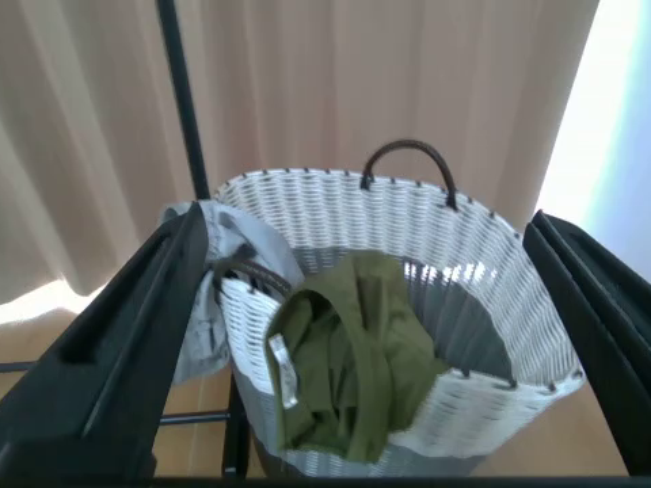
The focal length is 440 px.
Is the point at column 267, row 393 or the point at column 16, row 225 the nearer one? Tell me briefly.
Going with the point at column 267, row 393.
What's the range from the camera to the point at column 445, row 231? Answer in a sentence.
Its depth is about 60.9 cm.
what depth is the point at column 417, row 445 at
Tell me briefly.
Roughly 44.2 cm.
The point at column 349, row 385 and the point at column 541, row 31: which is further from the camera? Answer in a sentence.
The point at column 541, row 31 is the farther one.
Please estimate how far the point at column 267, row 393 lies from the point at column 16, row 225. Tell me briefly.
Close to 76.9 cm.
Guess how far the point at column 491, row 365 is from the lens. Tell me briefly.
59.0 cm.
